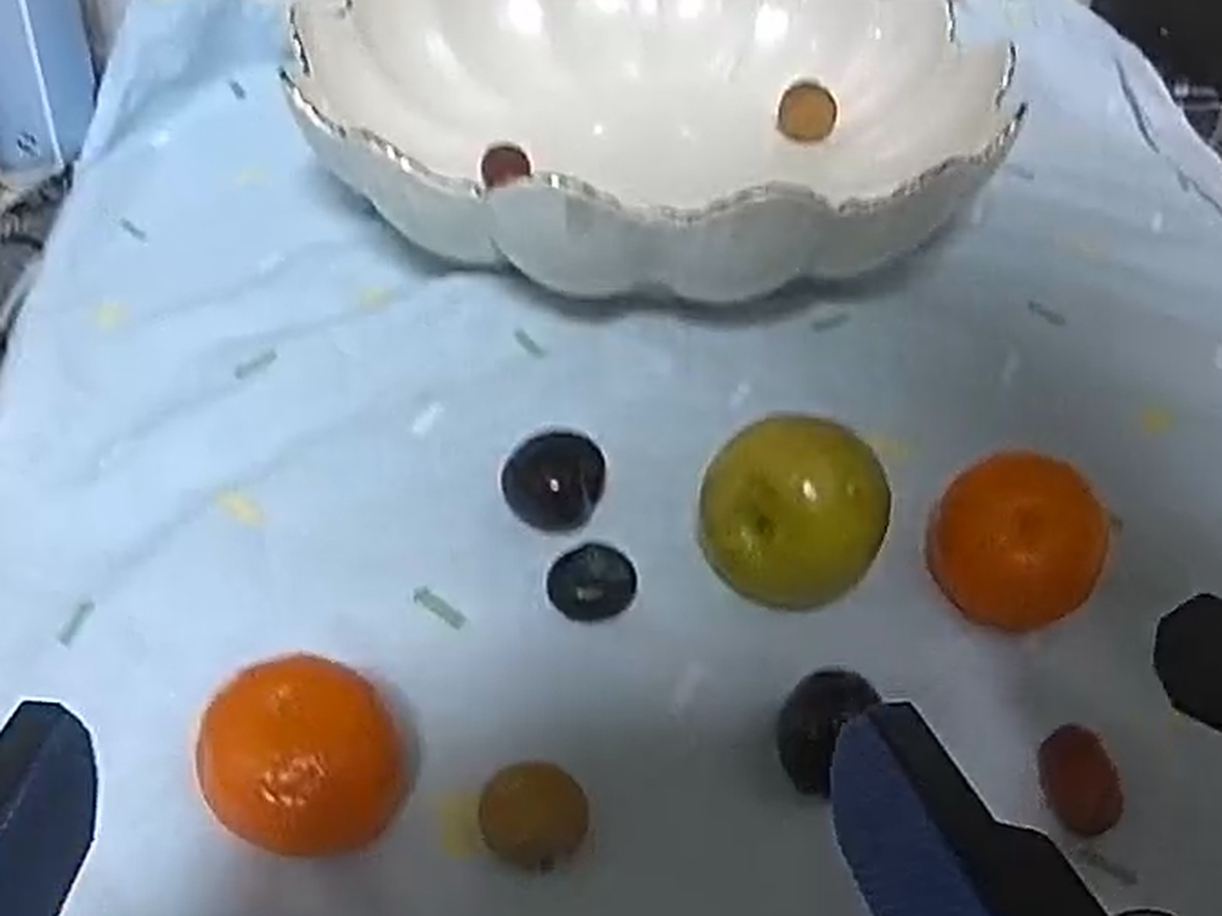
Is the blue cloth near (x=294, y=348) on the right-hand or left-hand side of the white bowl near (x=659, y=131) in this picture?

left

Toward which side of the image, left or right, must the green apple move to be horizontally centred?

left

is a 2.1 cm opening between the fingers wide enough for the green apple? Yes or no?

No

